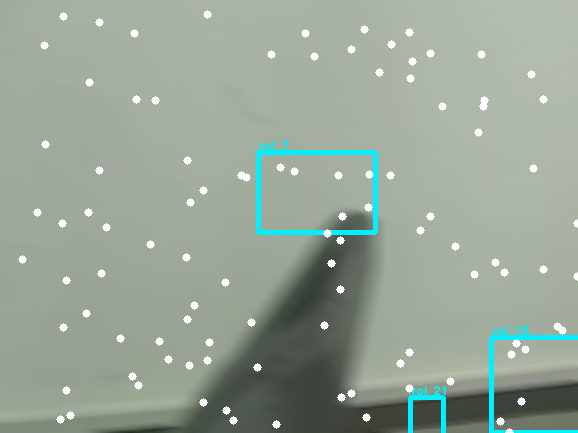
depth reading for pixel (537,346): 71 centimeters
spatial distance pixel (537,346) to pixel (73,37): 50 centimeters
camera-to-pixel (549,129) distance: 61 centimeters
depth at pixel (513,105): 60 centimeters
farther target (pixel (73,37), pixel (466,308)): pixel (466,308)
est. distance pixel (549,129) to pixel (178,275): 35 centimeters
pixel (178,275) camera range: 66 centimeters
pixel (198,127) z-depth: 61 centimeters
